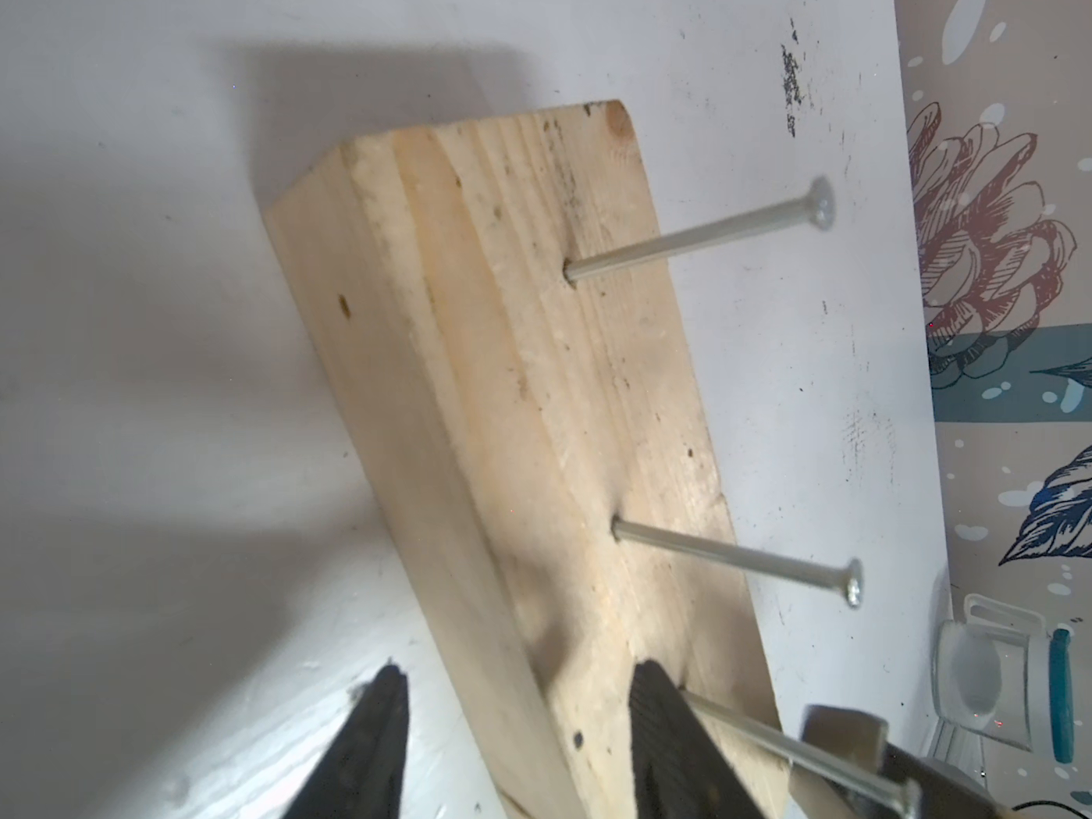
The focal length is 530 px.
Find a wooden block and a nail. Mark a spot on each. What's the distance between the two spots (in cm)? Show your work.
Wooden block: at (517, 386), depth ≈ 9.9 cm
Nail: at (642, 532), depth ≈ 11.3 cm
Gap in the image plane ≈ 4.0 cm
Depth gap = 11.3 − 9.9 = 1.4 cm
Straight-line distance = √(gap in the image plane² + depth gap²) = √(4.0² + 1.4²) = 4.2 cm
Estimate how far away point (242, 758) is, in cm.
10.0
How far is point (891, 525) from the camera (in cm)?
40.4
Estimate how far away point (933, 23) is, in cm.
51.8
